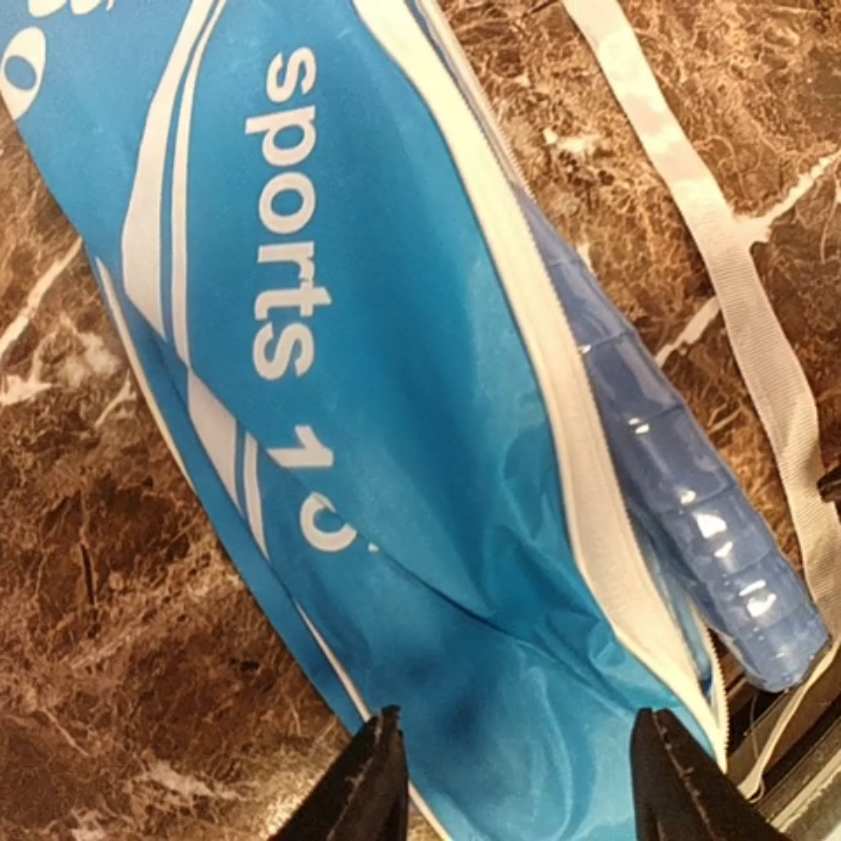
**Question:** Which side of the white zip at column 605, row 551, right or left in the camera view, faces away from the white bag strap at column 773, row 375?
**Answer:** Left

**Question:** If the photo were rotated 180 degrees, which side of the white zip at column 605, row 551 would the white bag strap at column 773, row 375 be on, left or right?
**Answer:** Left

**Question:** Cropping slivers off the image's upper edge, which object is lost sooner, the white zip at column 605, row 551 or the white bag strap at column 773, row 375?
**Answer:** The white bag strap

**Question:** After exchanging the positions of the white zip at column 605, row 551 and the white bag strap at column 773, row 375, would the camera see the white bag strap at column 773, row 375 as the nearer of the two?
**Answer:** Yes

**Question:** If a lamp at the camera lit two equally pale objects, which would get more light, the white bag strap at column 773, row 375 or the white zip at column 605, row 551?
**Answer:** The white zip

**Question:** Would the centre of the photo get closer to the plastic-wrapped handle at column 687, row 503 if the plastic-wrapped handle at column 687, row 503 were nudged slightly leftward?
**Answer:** Yes

